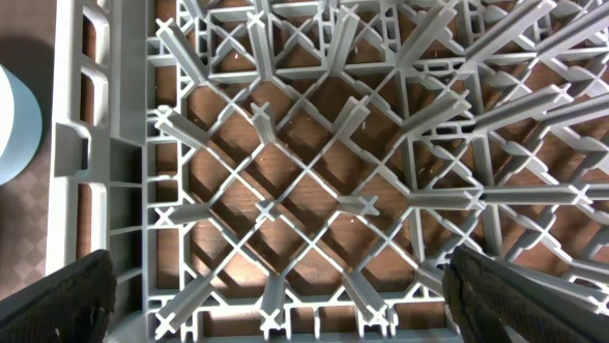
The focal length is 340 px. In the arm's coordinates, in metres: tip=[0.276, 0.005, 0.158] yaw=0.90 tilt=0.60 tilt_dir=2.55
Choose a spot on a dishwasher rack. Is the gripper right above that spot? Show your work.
Dishwasher rack: pixel (288, 177)
Where the gripper would land: (286, 237)
Offset right in the image ~ 0.002 m
Offset up in the image ~ 0.045 m
Image right, in the arm's axes = (cos(yaw), sin(yaw)) = (cos(0.90), sin(0.90)) = (0.622, 0.783)
Image up, in the arm's axes = (-sin(yaw), cos(yaw)) = (-0.783, 0.622)
Move = offset right * image right + offset up * image up = 0.002 * (0.622, 0.783) + 0.045 * (-0.783, 0.622) = (-0.034, 0.030) m
New position = tip + move = (0.276, 0.005) + (-0.034, 0.030) = (0.242, 0.035) m
Length of the move = sqrt((-0.034)**2 + 0.030**2) = 0.045 m
Lined up (within 0.02 m)? 0.045 >= 0.02, so no
